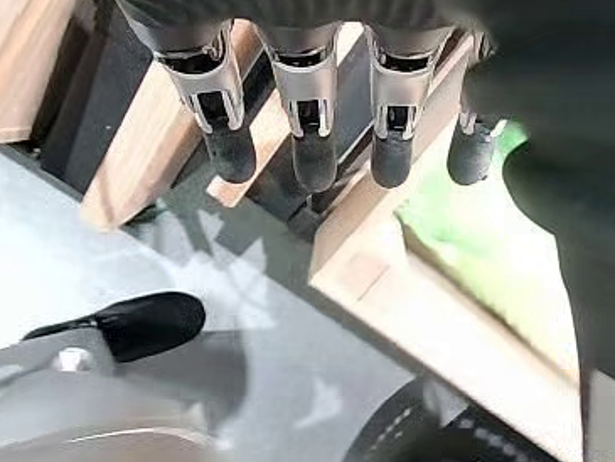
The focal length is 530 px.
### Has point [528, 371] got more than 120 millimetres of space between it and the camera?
Yes

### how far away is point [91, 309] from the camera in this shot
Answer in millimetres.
628 millimetres from the camera.

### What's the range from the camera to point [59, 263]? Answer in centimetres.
Approximately 62.7 centimetres.

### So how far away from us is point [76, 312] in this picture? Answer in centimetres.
Depth: 62.3 centimetres.

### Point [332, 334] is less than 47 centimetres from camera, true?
No

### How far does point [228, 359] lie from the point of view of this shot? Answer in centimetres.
It's roughly 65.7 centimetres from the lens.

